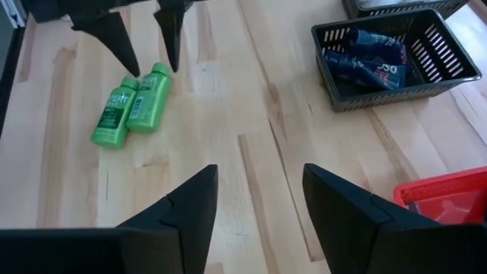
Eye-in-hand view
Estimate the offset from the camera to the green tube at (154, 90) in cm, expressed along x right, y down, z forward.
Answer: (-11.2, -5.9, 31.8)
